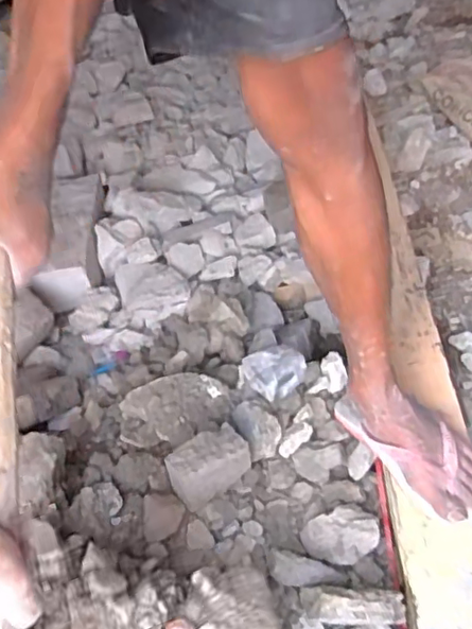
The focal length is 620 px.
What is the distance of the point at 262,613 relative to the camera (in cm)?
59.7

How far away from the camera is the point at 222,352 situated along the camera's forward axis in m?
0.987

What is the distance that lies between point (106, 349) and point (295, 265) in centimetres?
37.2

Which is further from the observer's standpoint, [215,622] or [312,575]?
[312,575]

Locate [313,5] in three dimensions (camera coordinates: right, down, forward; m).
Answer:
(0.055, -0.214, 0.452)

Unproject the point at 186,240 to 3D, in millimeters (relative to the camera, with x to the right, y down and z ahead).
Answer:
(-95, -139, 1205)

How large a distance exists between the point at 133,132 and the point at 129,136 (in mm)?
22

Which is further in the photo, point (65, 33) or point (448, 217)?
point (448, 217)

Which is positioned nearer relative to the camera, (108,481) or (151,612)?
(151,612)

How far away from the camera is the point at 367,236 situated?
1.958ft

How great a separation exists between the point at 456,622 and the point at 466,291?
64.5cm

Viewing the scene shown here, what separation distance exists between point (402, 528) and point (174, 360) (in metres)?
0.433

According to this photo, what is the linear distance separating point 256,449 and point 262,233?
0.533 m

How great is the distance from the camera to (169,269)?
115.5 cm

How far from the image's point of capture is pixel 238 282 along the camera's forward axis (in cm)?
114.8

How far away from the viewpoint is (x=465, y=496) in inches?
28.41

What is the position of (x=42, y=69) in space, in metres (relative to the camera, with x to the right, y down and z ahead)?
(-0.113, -0.143, 0.380)

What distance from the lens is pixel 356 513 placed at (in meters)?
0.764

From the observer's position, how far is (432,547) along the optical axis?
71.0cm

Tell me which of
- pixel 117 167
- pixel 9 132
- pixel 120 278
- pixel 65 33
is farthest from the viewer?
pixel 117 167

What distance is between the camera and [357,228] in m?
0.586

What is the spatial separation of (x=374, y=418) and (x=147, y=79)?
1185 mm

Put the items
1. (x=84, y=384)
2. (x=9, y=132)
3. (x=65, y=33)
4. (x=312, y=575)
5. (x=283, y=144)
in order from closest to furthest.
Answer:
(x=65, y=33), (x=9, y=132), (x=283, y=144), (x=312, y=575), (x=84, y=384)
